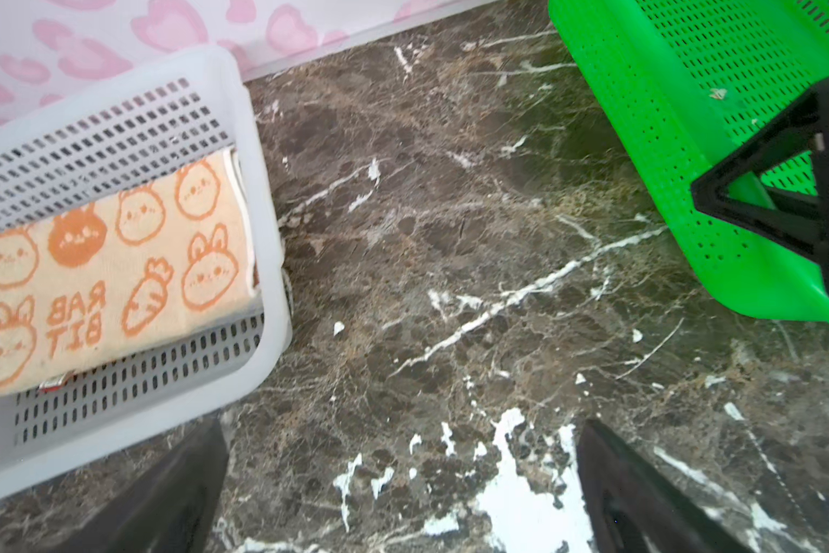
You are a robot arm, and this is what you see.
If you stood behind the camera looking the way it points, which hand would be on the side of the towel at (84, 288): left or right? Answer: left
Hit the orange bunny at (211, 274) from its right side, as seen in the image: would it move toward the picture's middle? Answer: no
